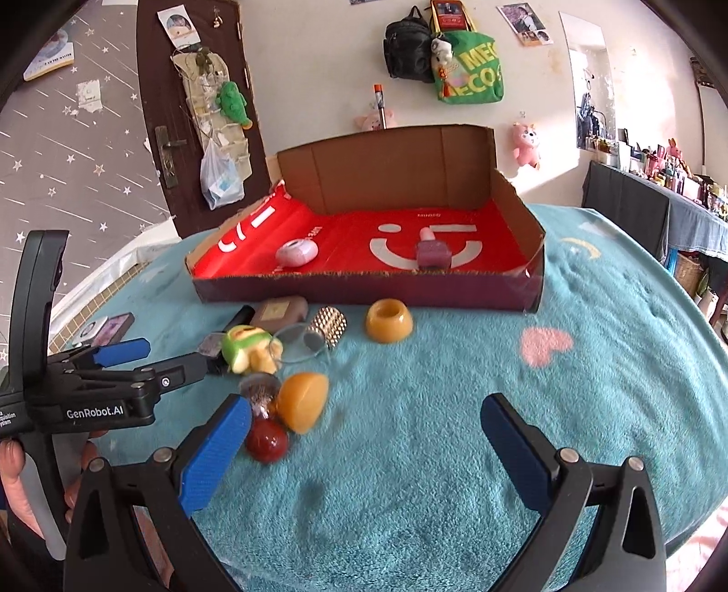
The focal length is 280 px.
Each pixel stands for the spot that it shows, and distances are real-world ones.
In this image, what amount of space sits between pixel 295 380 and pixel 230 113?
1.357m

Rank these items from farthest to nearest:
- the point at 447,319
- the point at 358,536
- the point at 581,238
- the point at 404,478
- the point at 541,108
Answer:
the point at 541,108, the point at 581,238, the point at 447,319, the point at 404,478, the point at 358,536

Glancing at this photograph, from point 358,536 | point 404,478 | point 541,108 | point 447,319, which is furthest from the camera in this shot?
point 541,108

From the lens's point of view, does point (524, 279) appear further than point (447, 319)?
No

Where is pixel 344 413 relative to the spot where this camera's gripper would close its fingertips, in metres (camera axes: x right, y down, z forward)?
(-0.014, 0.024, 0.037)

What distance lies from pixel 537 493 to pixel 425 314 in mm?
179

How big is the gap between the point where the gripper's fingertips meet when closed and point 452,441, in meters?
0.058

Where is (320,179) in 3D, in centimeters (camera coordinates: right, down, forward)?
(-7.6, -23.5, 43.4)

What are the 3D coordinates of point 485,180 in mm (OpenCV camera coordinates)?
(186, -209, 363)

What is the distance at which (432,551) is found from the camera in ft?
0.302

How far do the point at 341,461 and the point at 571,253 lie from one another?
342 millimetres

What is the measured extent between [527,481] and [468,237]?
317mm

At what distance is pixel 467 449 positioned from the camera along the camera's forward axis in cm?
13.2

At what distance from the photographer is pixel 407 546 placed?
9.7 cm

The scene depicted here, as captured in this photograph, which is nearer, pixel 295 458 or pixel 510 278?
pixel 295 458

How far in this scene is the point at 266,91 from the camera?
3.621ft

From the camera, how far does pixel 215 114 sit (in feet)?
2.832

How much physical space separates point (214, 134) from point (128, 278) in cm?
74.2

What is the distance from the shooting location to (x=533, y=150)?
3.308ft

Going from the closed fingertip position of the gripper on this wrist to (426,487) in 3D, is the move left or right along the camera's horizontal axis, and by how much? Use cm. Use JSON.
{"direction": "right", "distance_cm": 3.0}

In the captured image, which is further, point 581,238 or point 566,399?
point 581,238

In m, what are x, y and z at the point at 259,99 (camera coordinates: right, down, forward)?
(-0.596, -1.228, 1.137)

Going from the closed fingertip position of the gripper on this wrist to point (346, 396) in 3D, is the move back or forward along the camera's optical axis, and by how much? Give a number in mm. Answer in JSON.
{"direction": "forward", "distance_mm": 47}

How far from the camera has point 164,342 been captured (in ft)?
0.836

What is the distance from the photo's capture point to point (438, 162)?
0.368 m

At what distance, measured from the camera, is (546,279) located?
0.236 meters

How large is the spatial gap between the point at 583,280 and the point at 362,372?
25.0 cm
